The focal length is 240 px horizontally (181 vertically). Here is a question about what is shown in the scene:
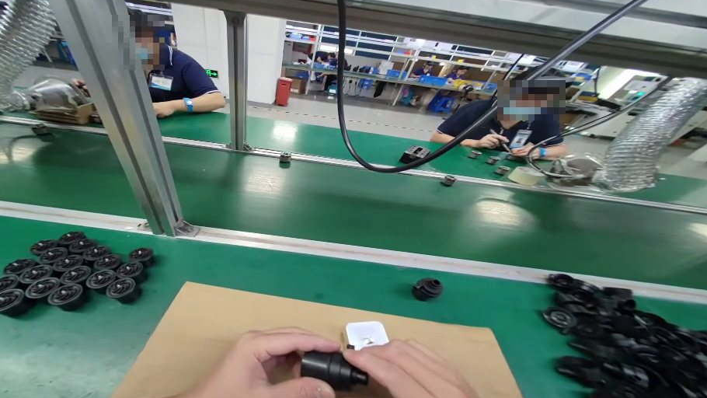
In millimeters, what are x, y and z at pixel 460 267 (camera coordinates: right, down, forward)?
(195, 168, 537)

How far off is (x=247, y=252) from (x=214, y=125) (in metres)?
0.95

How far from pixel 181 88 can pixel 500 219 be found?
1374mm

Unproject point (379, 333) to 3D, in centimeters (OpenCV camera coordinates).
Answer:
(2.8, 22.2, 34.6)

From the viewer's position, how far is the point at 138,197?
313mm

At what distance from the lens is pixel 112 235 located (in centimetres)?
37.2

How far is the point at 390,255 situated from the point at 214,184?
471 mm

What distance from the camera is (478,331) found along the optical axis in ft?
1.37

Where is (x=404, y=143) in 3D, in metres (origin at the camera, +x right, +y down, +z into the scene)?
(0.228, -0.348, 1.173)

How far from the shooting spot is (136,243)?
372 millimetres

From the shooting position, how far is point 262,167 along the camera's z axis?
691 millimetres

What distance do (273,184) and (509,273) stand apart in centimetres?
56.1

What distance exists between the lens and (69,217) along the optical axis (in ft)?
1.18

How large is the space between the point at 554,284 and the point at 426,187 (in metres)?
0.38

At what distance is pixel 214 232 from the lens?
17.07 inches

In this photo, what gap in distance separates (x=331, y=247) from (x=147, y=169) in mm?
354

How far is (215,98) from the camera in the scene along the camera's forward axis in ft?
2.79

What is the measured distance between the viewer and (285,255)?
429mm
